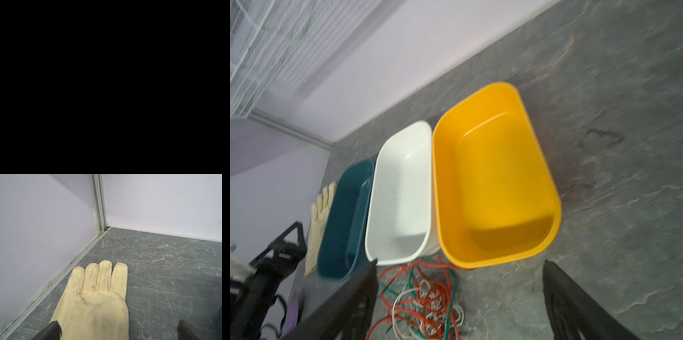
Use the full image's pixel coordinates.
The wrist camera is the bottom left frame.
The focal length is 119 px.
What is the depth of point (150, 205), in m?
0.405
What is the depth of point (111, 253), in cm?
35.0
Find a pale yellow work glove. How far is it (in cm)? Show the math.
Pixel: (95, 312)
Endpoints: (52, 315), (128, 313)
Size in the image = √((128 − 52)² + (315 − 313)²) = 76 px
Actual size ≈ 13.5 cm
Distance = focal length × actual size ÷ size in the image = 119 × 13.5 ÷ 76 = 21.1 cm
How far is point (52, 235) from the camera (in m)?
0.317
